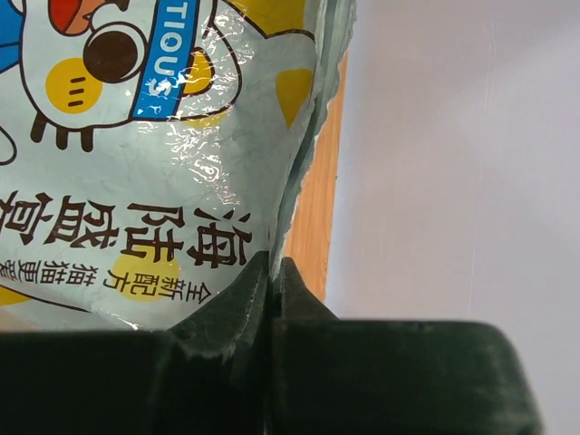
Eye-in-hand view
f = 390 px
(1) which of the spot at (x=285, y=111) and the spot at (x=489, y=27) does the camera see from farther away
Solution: Ranking the spot at (x=285, y=111) and the spot at (x=489, y=27) by depth, the farther comes out as the spot at (x=489, y=27).
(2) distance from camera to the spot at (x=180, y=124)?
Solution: The distance between the lens and the spot at (x=180, y=124) is 6.1 inches.
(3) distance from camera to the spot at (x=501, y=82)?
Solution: The z-distance from the camera to the spot at (x=501, y=82) is 23.3 inches.
